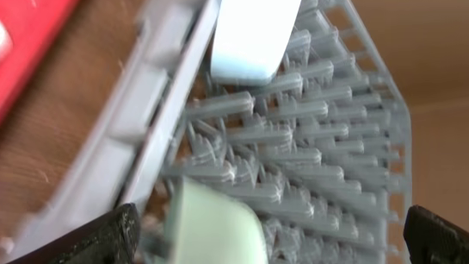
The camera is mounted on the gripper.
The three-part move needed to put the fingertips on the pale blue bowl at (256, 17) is 1 cm left, 5 cm up and 12 cm forward.
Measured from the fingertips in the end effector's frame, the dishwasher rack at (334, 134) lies 9 cm right, 13 cm down and 30 cm forward.
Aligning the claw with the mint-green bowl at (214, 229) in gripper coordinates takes 3 cm left and 3 cm down.
